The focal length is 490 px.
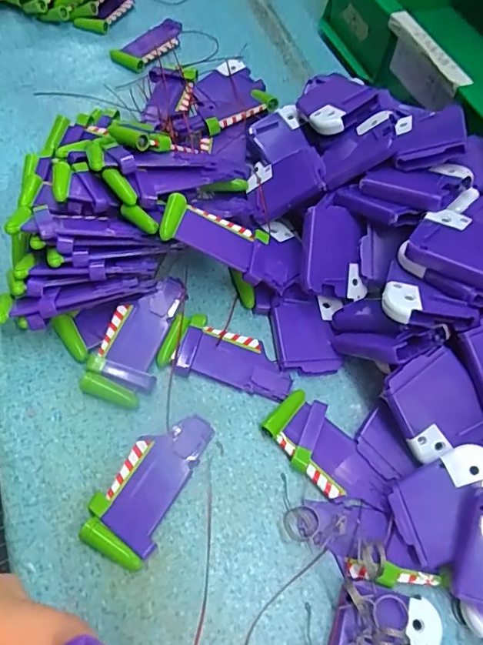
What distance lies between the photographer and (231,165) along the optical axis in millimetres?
383

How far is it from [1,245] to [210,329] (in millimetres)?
174

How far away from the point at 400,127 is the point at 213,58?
0.749ft

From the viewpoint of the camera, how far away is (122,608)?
10.28 inches

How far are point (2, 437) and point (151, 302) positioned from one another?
0.410ft

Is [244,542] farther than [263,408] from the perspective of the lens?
No

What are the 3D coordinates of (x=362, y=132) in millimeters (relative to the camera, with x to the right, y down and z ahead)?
(89, -140, 359)

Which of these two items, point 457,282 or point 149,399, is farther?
point 149,399

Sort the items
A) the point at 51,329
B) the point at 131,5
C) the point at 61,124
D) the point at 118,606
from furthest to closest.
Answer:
the point at 131,5 > the point at 61,124 > the point at 51,329 > the point at 118,606

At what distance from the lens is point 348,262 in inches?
13.09

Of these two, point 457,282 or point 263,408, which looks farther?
point 263,408

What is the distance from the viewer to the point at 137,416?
1.024ft

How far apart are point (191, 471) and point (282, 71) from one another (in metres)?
0.394

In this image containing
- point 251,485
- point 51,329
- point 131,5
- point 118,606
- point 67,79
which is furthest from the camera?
point 131,5

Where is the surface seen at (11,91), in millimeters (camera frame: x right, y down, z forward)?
(-214, -215, 455)

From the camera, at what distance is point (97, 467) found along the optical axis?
29.4 cm

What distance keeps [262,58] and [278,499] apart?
41.8cm

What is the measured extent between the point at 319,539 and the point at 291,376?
10.0 cm

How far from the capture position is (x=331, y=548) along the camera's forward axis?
0.276 m

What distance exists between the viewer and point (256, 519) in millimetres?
287

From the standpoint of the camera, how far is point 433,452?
0.936 ft

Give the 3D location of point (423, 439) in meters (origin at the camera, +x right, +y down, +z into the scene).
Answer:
(0.106, 0.068, 0.285)

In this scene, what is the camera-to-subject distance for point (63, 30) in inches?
19.93
